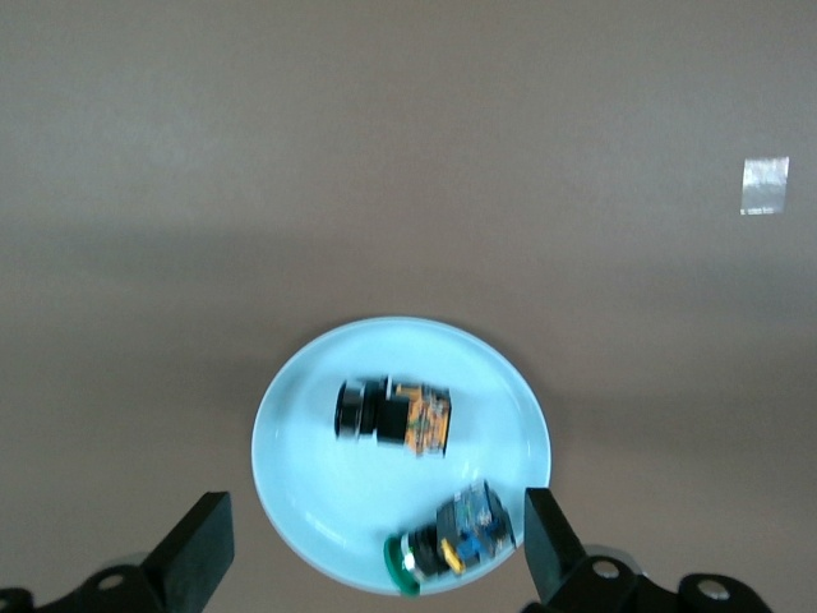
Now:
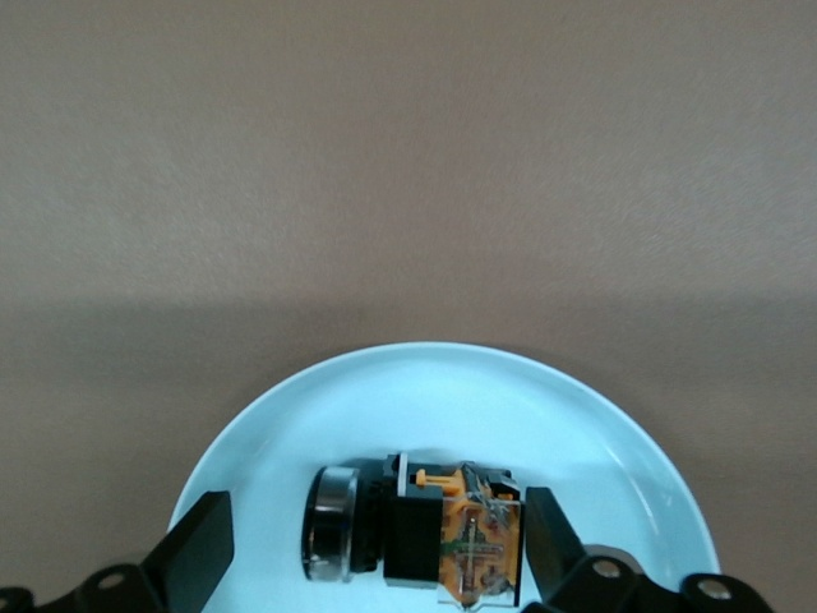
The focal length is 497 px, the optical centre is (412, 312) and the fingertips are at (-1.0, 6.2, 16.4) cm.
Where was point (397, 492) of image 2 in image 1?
[386, 397]
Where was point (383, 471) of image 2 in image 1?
[379, 385]
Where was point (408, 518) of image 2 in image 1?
[391, 408]
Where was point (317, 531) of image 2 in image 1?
[343, 412]
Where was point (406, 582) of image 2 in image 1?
[388, 440]
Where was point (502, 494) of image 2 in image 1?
[441, 399]
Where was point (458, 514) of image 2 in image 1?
[417, 408]
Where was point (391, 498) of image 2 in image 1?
[382, 400]
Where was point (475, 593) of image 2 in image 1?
[423, 447]
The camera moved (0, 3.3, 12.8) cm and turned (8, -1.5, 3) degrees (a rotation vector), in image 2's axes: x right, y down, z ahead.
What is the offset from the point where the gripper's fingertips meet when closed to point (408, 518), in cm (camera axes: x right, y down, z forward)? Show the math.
Same point in image 1: (391, 408)
Lens distortion: small
Corrected for the turn = (391, 408) rotated by (-8, 1.5, -3) degrees = (411, 483)
Disparity in y = 483 - 518 = -35 px
Pixels from centre = 483 - 312 = 171 px
Depth = (focal length * move down - pixels from centre * move ahead) / disparity = (497 * 3.3 - 171 * 12.8) / (-35) = (1640.1 - 2188.8) / (-35) = -548.7 / (-35) = 15.7 cm
Right of the camera = (x - centre x) * depth / focal length = (408 - 412) * 15.7 / 497 = -0.1 cm
Down from the camera = (y - centre y) * depth / focal length = (518 - 312) * 15.7 / 497 = 6.5 cm
From the fingertips = (right, down, depth) - fingertips = (-0.1, 6.5, 15.7) - (-1.0, 6.2, 16.4) = (0.9, 0.3, -0.7) cm
Between the fingers? yes
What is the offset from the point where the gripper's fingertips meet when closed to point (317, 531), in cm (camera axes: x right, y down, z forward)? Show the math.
Same point in image 1: (343, 412)
Lens distortion: small
Corrected for the turn = (343, 412) rotated by (-8, 1.5, -3) degrees = (361, 490)
Disparity in x = 361 - 317 = 44 px
Pixels from centre = 361 - 412 = -51 px
Depth = (focal length * move right - pixels from centre * move ahead) / disparity = (497 * 0 - (-51) * 12.8) / 44 = (0 - (-652.8)) / 44 = 652.8 / 44 = 14.8 cm
Right of the camera = (x - centre x) * depth / focal length = (317 - 412) * 14.8 / 497 = -2.8 cm
Down from the camera = (y - centre y) * depth / focal length = (531 - 312) * 14.8 / 497 = 6.5 cm
From the fingertips = (right, down, depth) - fingertips = (-2.8, 6.5, 14.8) - (-1.0, 6.2, 16.4) = (-1.8, 0.3, -1.6) cm
Between the fingers? yes
